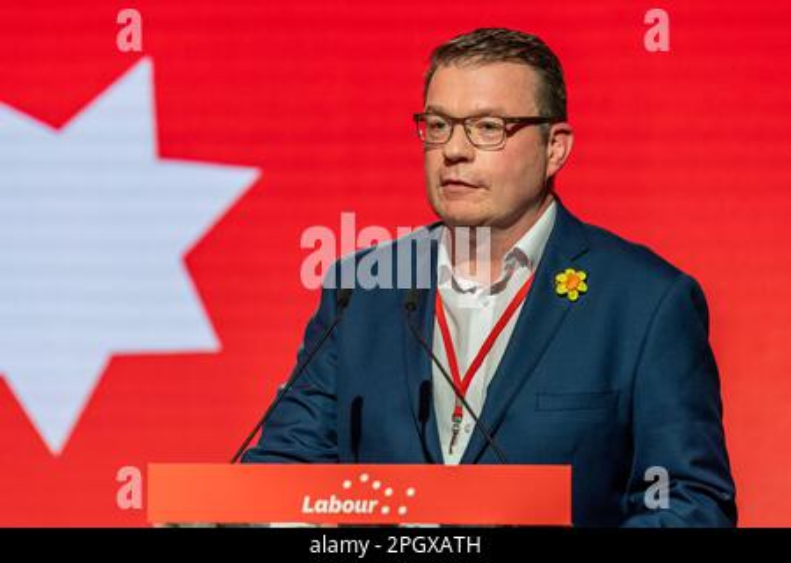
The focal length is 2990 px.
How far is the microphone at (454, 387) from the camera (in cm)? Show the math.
Edge pixels: (409, 291), (500, 462)
Physical span across the line of sight ~ 27.8 cm
Span in pixels = sqrt((500 - 409)**2 + (462 - 291)**2) = 194 px
Distance = focal length * physical span / span in pixels = 2990 * 27.8 / 194 = 428.5 cm
